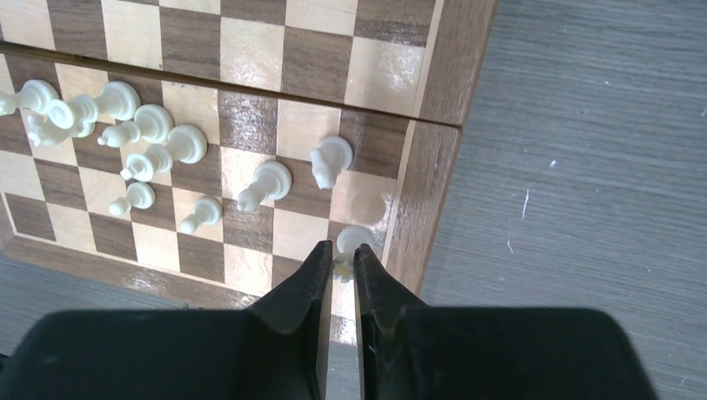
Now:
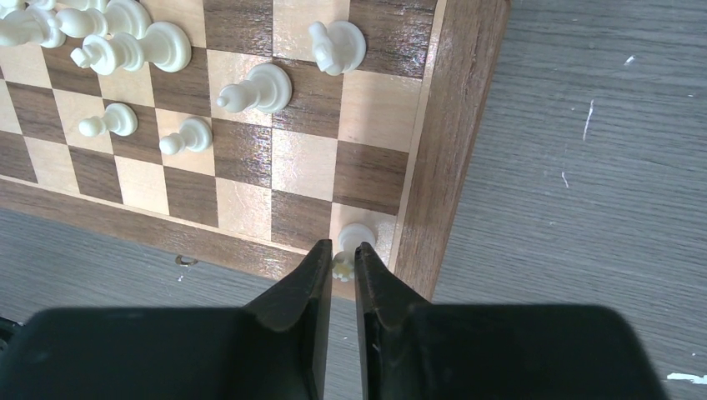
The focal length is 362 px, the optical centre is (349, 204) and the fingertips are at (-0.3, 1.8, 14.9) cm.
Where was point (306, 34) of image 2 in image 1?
[304, 143]
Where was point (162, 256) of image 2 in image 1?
[169, 301]
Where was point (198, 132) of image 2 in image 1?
[210, 209]
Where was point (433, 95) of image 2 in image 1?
[404, 191]
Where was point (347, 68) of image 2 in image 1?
[338, 172]
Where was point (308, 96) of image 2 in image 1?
[305, 186]
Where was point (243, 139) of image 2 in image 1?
[248, 215]
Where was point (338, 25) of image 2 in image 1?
[331, 141]
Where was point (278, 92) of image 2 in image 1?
[281, 186]
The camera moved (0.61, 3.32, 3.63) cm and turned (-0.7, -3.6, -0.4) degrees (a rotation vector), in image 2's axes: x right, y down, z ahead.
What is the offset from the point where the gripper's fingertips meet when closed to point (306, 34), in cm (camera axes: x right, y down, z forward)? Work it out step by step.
Same point in image 1: (304, 143)
Lens distortion: small
With the camera's turn undone = (304, 143) rotated by (0.7, 3.6, 0.4) degrees = (327, 139)
Shift in y = 139 - 34 = 105 px
Pixels from centre = 139 - 204 = -65 px
Depth = (focal length × move down - pixels from centre × move ahead) / shift = (362 × 3.32 - (-65) × 3.63) / 105 = (1201.84 - (-235.95)) / 105 = 1437.79 / 105 = 13.7 cm
Right of the camera = (x - centre x) × depth / focal length = (306 - 349) × 13.7 / 362 = -1.6 cm
Down from the camera = (y - centre y) × depth / focal length = (34 - 204) × 13.7 / 362 = -6.4 cm
Offset = (right, down, depth) - fingertips = (-1.6, -6.4, 13.7) - (-0.3, 1.8, 14.9) = (-1.3, -8.2, -1.2) cm
If I closed now, would that point be between the fingertips? no
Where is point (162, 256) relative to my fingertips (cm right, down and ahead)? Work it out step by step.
Same point in image 1: (169, 301)
Lens distortion: small
With the camera's turn undone = (169, 301) rotated by (0.7, 3.6, 0.4) degrees = (196, 292)
Shift in y = 292 - 256 = 36 px
Pixels from centre = 292 - 204 = 88 px
Depth = (focal length × move down - pixels from centre × move ahead) / shift = (362 × 3.32 - 88 × 3.63) / 36 = (1201.84 - 319.44) / 36 = 882.4 / 36 = 24.5 cm
Right of the camera = (x - centre x) × depth / focal length = (162 - 349) × 24.5 / 362 = -12.7 cm
Down from the camera = (y - centre y) × depth / focal length = (256 - 204) × 24.5 / 362 = 3.5 cm
Offset = (right, down, depth) - fingertips = (-12.7, 3.5, 24.5) - (-0.3, 1.8, 14.9) = (-12.4, 1.7, 9.6) cm
If I closed now, would that point be between the fingertips? no
